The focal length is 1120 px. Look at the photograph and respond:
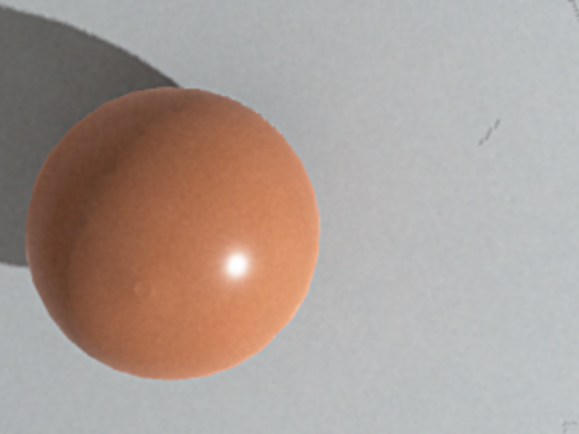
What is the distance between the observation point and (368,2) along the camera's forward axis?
0.752 ft

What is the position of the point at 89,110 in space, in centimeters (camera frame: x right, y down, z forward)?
(-4.4, -2.3, 24.3)

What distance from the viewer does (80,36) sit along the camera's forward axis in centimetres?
23.8

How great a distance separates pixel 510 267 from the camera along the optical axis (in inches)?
9.68

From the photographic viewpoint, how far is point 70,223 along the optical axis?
7.72 inches

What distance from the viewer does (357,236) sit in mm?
247

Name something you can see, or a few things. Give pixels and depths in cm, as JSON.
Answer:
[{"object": "ball", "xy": [172, 233], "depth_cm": 19.1}]

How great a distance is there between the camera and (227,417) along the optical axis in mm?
265

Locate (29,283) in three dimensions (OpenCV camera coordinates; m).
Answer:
(-0.059, 0.015, 0.258)

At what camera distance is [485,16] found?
0.228 m

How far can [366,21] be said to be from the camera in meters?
0.231
